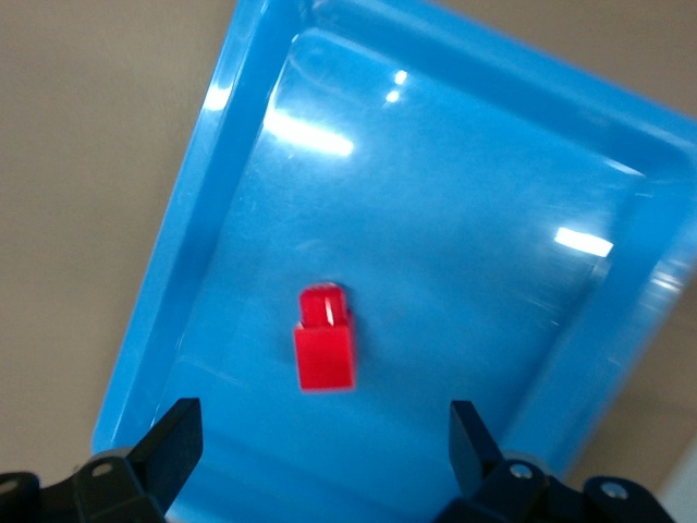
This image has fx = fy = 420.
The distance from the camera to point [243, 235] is 25.3 centimeters.
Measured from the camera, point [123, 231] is 25.8 centimeters away.
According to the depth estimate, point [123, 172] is 25.1 centimeters from the camera.
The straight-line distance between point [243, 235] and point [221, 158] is 4.8 centimeters.
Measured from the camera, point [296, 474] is 28.3 centimeters away.
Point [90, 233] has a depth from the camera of 26.0 centimeters.
